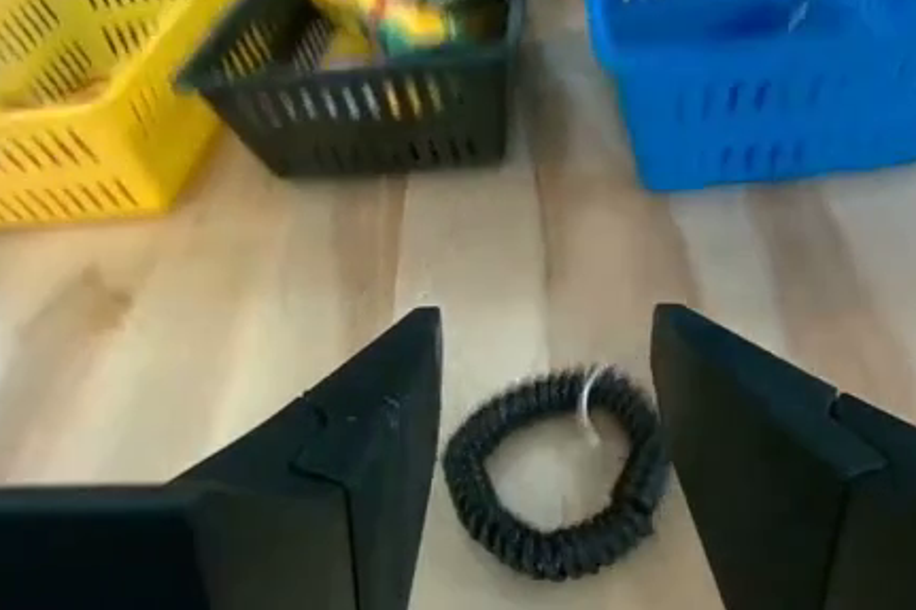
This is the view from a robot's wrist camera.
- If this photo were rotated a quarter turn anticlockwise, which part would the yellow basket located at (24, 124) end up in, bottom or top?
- Bottom.
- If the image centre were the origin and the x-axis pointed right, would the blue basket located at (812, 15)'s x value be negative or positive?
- Positive.
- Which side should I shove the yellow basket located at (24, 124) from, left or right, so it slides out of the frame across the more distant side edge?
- Left.
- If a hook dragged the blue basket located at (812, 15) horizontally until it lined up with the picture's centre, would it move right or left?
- Left.
